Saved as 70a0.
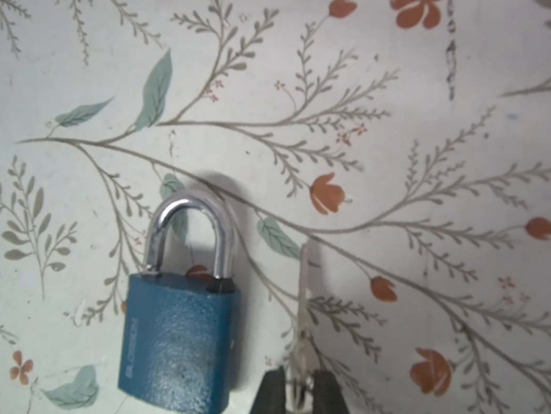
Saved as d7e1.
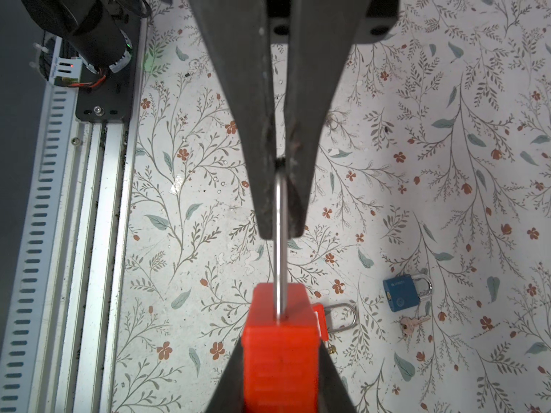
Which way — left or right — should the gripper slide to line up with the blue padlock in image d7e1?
right
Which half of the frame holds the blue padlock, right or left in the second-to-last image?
left
